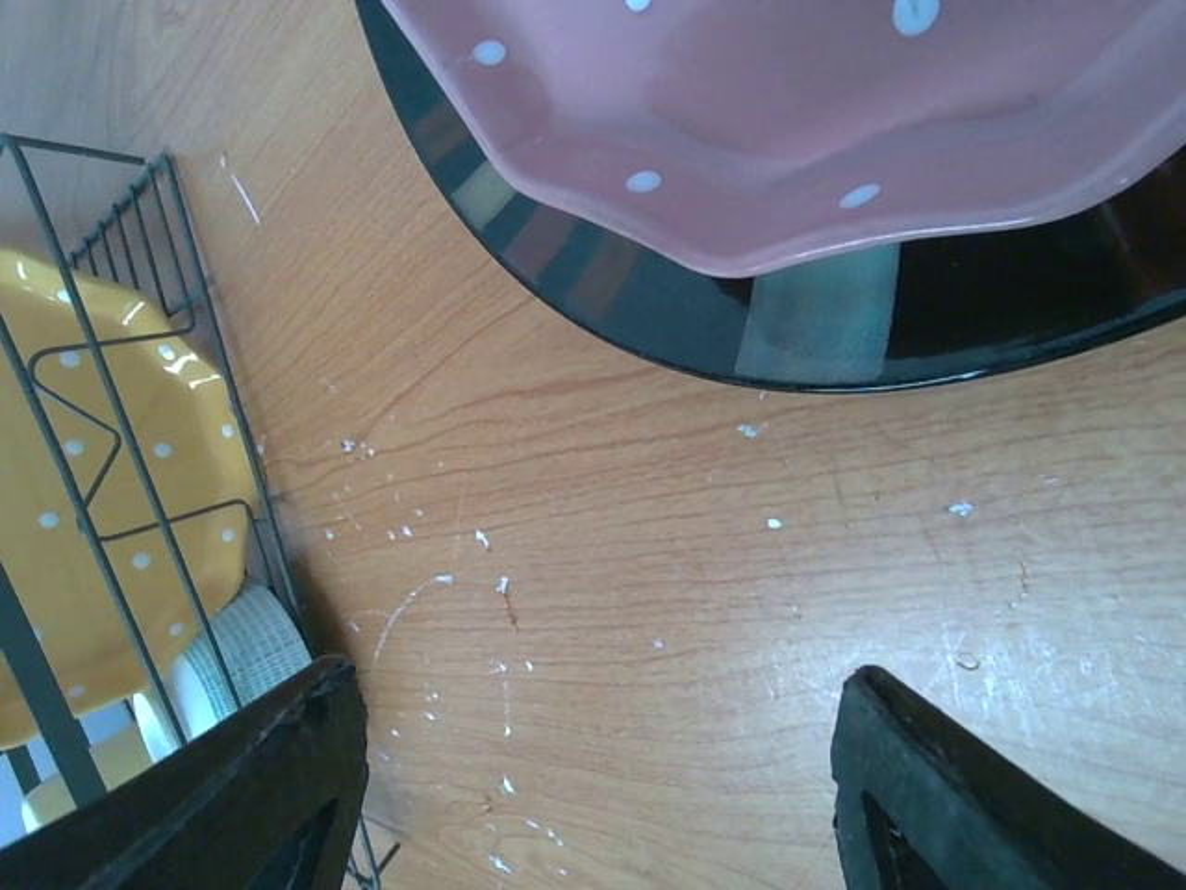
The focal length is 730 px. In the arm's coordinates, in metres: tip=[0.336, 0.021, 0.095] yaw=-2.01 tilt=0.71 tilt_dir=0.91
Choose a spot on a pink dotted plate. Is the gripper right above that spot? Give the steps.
Pink dotted plate: at (751, 138)
Where the gripper would land: (859, 488)
Error right in the image ≈ -0.015 m
Error up in the image ≈ 0.069 m
Image right, in the arm's axes = (cos(yaw), sin(yaw)) = (cos(-2.01), sin(-2.01)) = (-0.425, -0.905)
Image up, in the arm's axes = (-sin(yaw), cos(yaw)) = (0.905, -0.425)
Move = error right × image right + error up × image up = -0.015 × (-0.425, -0.905) + 0.069 × (0.905, -0.425) = (0.069, -0.016) m
Target = tip + move = (0.336, 0.021) + (0.069, -0.016) = (0.405, 0.005) m
Distance to move = √(0.069² + (-0.016)²) = 0.071 m
Lined up (within 0.02 m)? 0.071 ≥ 0.02, so no
